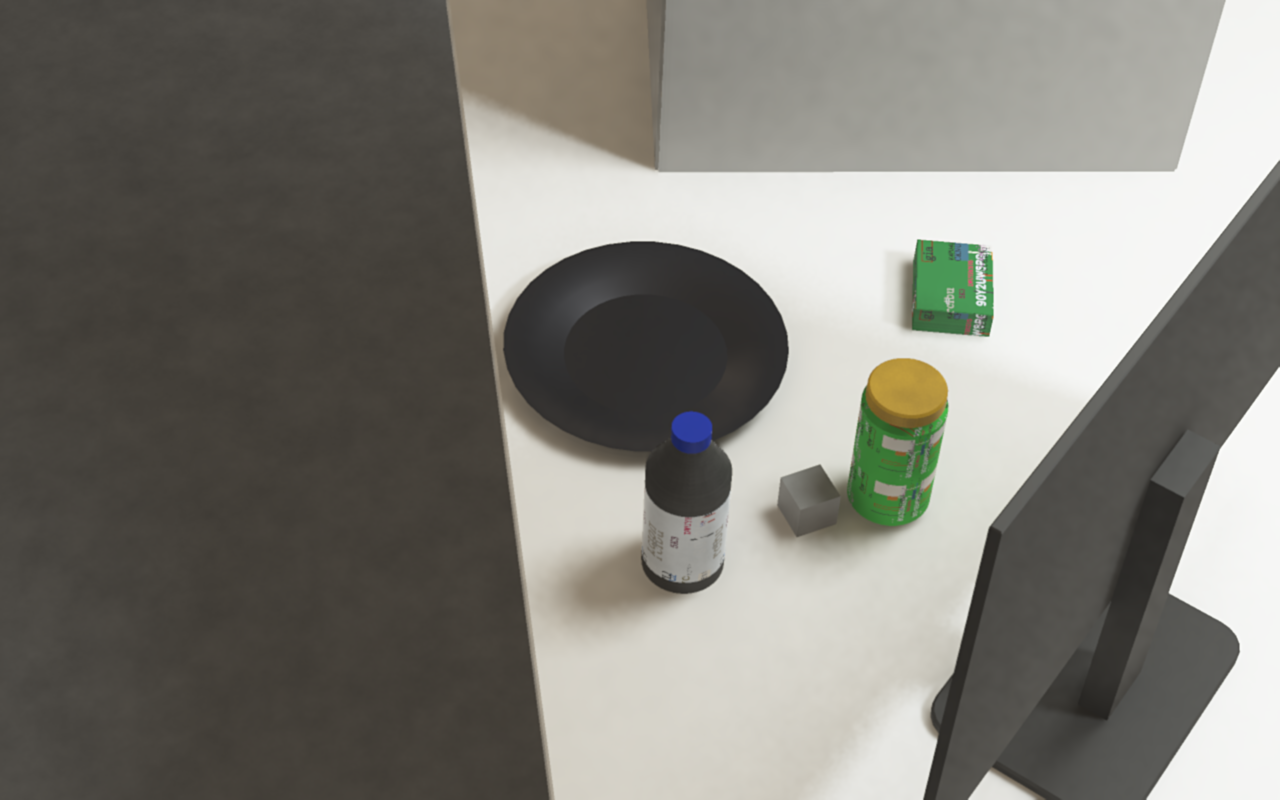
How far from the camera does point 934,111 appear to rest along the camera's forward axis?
1988 millimetres

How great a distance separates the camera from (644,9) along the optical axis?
2.191 meters

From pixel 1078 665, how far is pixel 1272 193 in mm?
476

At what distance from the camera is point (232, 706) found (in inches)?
96.35

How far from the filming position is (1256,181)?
2.049 meters

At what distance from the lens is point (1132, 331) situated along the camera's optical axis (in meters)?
1.917

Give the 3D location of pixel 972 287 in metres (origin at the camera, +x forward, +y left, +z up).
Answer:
(1.907, -0.292, 0.099)

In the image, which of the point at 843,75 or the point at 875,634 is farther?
the point at 843,75

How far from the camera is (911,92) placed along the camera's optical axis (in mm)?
1970

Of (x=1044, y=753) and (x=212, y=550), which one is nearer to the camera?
(x=1044, y=753)

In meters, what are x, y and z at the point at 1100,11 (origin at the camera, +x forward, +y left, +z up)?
(1.906, -0.404, 0.340)

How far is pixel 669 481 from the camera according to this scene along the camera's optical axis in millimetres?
1629

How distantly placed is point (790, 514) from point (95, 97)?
171.3 centimetres

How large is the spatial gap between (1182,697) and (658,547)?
1.360ft

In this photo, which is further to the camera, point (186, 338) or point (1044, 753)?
point (186, 338)

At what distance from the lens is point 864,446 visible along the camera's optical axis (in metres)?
1.710

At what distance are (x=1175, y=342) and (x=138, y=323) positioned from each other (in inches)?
71.44
